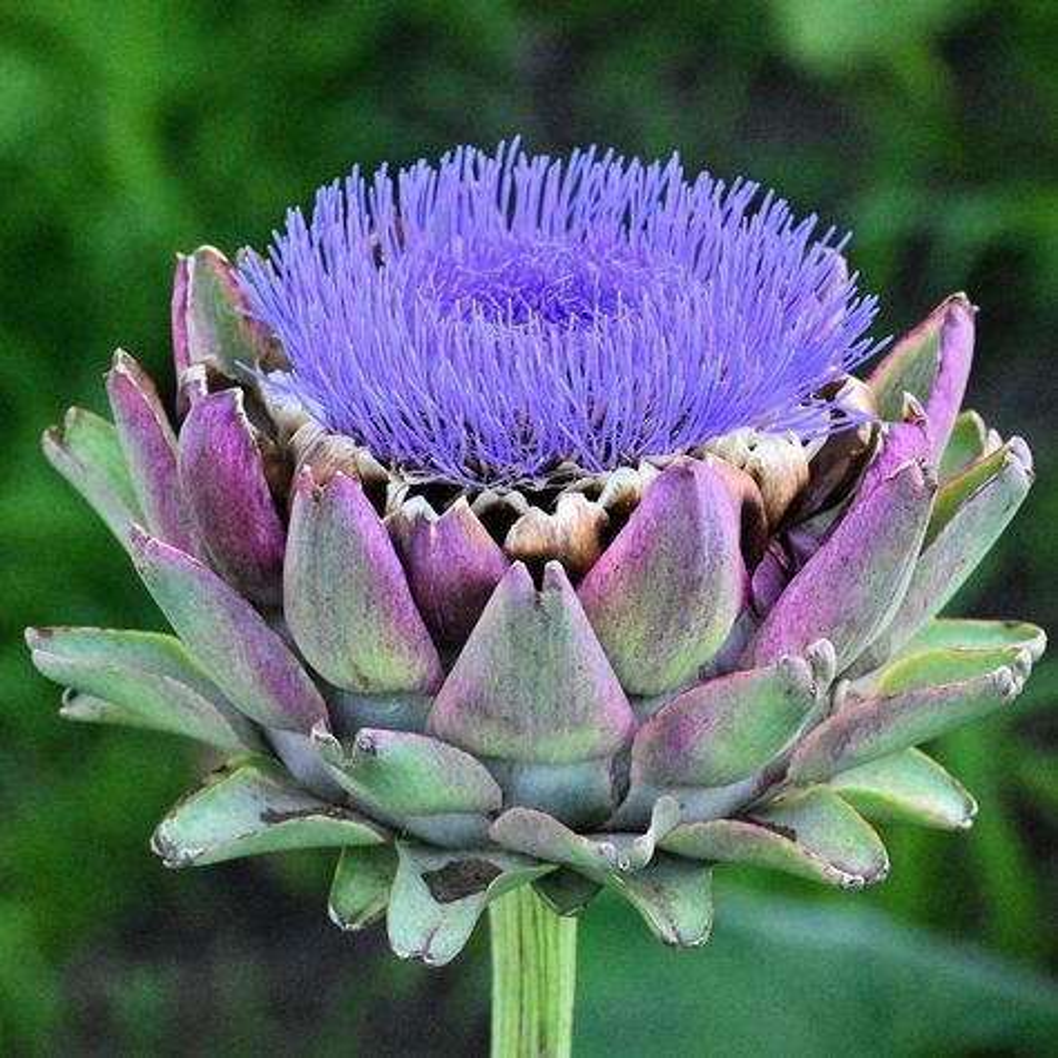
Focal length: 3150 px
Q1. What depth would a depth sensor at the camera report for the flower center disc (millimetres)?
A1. 478 mm.

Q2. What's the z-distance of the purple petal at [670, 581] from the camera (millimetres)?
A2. 437 mm.

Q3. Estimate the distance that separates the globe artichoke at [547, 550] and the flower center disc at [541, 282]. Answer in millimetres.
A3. 53 mm.

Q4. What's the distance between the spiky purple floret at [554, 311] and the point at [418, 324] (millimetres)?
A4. 23 mm.

